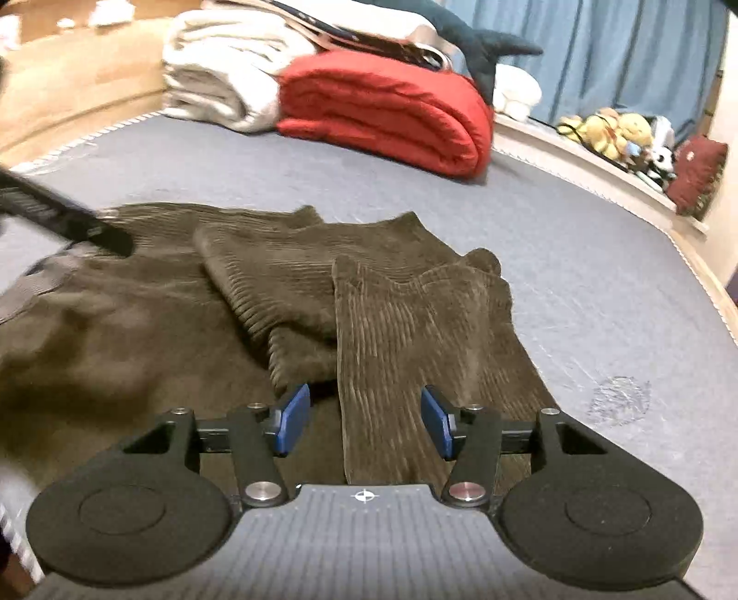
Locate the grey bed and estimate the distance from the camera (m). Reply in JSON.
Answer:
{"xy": [577, 258], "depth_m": 0.558}

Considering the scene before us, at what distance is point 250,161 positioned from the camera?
2.246 ft

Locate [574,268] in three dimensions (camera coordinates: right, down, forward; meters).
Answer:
(0.368, -0.077, 0.525)

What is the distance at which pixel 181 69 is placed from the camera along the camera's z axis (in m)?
0.82

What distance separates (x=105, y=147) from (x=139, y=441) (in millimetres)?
1108

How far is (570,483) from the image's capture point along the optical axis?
2.09 inches

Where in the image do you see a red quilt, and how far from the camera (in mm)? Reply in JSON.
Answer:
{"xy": [387, 111], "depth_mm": 739}

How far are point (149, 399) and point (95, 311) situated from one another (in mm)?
136

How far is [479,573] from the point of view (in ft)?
0.12

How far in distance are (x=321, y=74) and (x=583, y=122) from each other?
1.18 m

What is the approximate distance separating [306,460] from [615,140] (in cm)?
157.1

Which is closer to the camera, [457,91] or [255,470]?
[255,470]

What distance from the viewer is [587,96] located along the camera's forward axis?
126.7cm

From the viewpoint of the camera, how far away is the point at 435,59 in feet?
2.40

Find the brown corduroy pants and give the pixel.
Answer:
(406, 332)

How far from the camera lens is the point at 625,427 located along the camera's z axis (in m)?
0.28

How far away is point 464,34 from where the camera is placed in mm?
699

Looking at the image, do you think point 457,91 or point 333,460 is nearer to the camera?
point 333,460

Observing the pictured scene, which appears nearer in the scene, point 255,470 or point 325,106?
point 255,470

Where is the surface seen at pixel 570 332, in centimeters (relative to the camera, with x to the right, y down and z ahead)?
(26.3, 2.6, 38.7)
